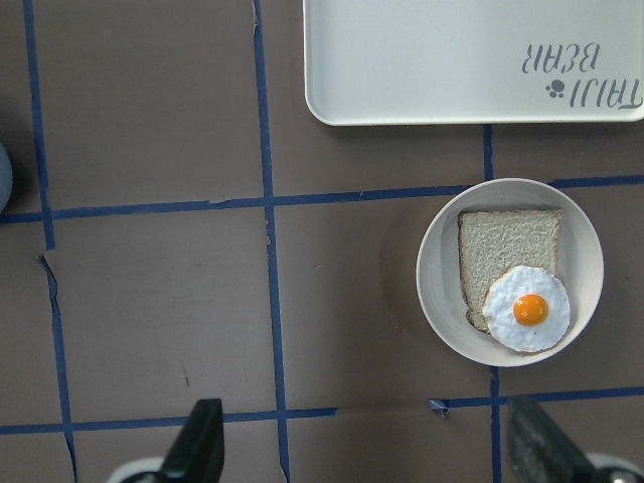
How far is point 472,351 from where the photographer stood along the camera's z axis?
0.499m

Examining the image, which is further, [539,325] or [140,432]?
[140,432]

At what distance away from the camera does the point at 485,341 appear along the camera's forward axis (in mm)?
509

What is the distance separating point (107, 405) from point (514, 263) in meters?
0.475

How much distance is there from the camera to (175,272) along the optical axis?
0.514m

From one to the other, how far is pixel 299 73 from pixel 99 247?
0.288 m

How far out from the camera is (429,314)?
1.605 feet

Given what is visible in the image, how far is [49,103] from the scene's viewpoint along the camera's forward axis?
1.639 ft

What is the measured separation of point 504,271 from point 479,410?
16.3cm

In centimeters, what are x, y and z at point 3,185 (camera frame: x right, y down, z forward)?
(-32.9, -5.9, 47.6)

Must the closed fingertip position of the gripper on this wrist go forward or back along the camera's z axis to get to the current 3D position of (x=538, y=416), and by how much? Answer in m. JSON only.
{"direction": "back", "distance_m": 0.032}

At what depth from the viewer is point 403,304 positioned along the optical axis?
51.8cm

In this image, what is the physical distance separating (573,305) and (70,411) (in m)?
0.569

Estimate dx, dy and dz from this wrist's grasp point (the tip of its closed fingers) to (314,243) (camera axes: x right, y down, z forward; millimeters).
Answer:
(-24, -58, 353)

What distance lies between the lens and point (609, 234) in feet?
1.696

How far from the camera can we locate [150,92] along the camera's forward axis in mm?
500

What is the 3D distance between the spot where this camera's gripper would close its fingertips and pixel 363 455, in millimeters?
414

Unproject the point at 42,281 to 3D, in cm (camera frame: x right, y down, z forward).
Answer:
(-31.0, 4.2, 51.3)

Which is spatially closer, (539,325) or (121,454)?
(539,325)

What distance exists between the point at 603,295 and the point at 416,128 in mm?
281

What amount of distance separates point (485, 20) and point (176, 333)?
478 mm

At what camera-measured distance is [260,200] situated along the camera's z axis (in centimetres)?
51.0

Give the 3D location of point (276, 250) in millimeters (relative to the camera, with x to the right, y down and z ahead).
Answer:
(-53, 7, 513)

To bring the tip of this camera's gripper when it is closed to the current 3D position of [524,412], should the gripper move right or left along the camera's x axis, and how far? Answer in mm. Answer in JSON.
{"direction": "right", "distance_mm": 44}
